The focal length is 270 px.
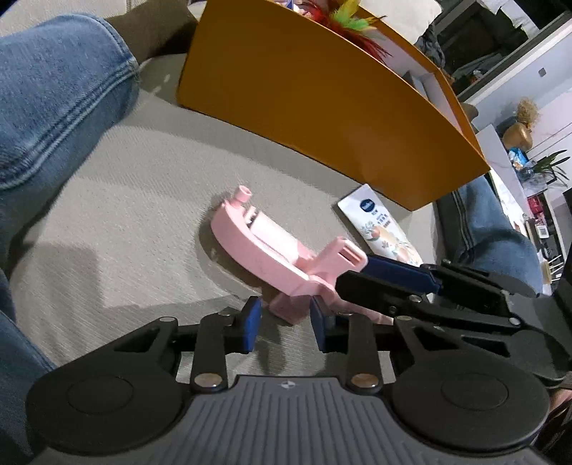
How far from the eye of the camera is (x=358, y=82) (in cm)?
16.7

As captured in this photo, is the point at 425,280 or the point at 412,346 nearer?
the point at 412,346

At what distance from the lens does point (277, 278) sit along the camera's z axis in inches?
6.54

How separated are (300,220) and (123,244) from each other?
139 mm

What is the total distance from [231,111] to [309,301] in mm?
167

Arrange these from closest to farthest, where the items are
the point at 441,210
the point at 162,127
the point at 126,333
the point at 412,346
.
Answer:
1. the point at 412,346
2. the point at 126,333
3. the point at 162,127
4. the point at 441,210

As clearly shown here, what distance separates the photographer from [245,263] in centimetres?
16.4

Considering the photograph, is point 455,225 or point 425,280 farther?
point 455,225

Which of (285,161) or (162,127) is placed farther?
(285,161)

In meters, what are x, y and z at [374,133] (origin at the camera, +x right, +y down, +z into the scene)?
(0.076, -0.091, 0.211)

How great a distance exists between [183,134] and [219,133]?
0.032 meters

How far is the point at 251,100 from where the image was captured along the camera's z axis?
7.74 inches

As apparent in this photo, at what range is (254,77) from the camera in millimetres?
175

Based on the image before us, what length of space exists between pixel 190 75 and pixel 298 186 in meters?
0.134

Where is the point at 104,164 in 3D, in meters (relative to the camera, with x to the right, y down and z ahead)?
(-0.137, -0.056, 0.161)

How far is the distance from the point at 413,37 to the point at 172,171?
627mm

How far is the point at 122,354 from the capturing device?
6.3 centimetres

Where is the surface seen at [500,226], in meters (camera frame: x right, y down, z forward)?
(0.282, -0.017, 0.268)

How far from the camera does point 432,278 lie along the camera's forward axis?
0.530ft

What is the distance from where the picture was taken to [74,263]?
13.2 centimetres

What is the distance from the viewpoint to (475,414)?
3.9cm

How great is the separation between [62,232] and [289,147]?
0.207m

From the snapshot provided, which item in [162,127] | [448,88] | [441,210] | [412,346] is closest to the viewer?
[412,346]
